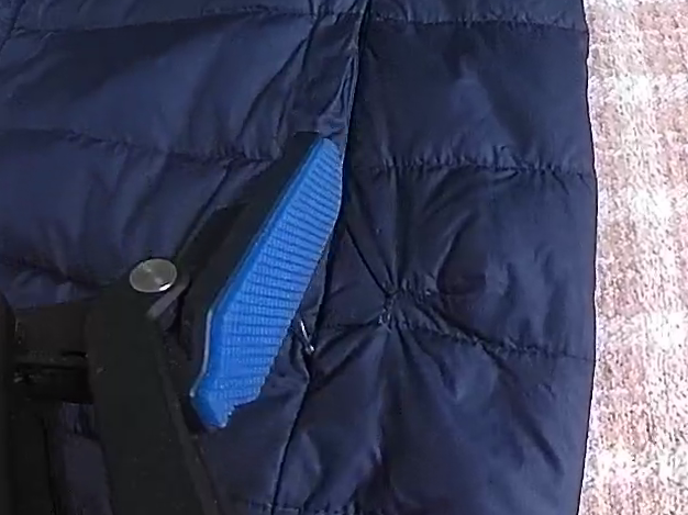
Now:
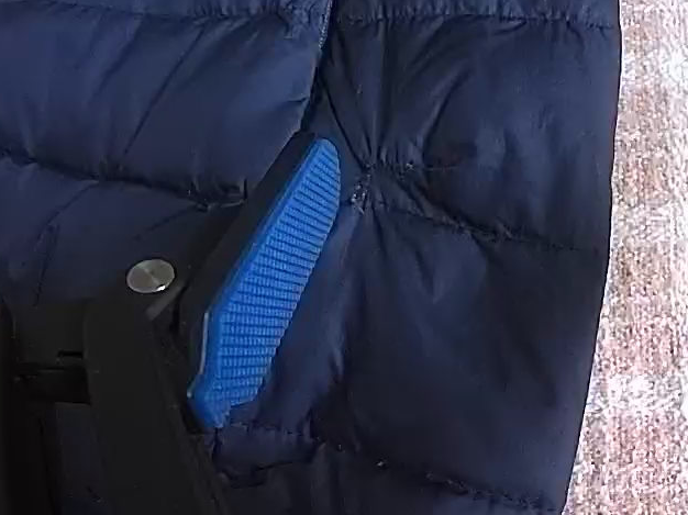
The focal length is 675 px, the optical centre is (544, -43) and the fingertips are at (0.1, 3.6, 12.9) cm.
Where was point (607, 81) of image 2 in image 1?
[587, 220]
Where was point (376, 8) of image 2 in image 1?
[387, 157]
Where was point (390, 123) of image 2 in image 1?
[408, 259]
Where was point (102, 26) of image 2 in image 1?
[129, 162]
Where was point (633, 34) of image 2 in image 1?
[605, 175]
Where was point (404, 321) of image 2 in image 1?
[434, 418]
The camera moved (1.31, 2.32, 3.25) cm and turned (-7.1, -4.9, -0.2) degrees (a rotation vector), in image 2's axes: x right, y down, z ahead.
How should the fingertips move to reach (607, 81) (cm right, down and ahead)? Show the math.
Same point in image 1: (587, 220)
Lens distortion: too large to triangulate
Depth ≈ 15.5 cm
Right of the camera = (x - centre x) × depth / focal length = (607 - 544) × 15.5 / 675 = 1.4 cm
Down from the camera = (y - centre y) × depth / focal length = (81 - (-43)) × 15.5 / 675 = 2.8 cm
From the fingertips = (right, down, depth) - fingertips = (1.4, 2.8, 15.5) - (0.1, 3.6, 12.9) = (1.3, -0.8, 2.6) cm
Between the fingers? no
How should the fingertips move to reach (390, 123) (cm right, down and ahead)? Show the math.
Same point in image 1: (408, 259)
Lens distortion: too large to triangulate
Depth ≈ 15.3 cm
Right of the camera ≈ -3.6 cm
Down from the camera ≈ 3.9 cm
From the fingertips = (right, down, depth) - fingertips = (-3.6, 3.9, 15.3) - (0.1, 3.6, 12.9) = (-3.7, 0.3, 2.4) cm
Between the fingers? no
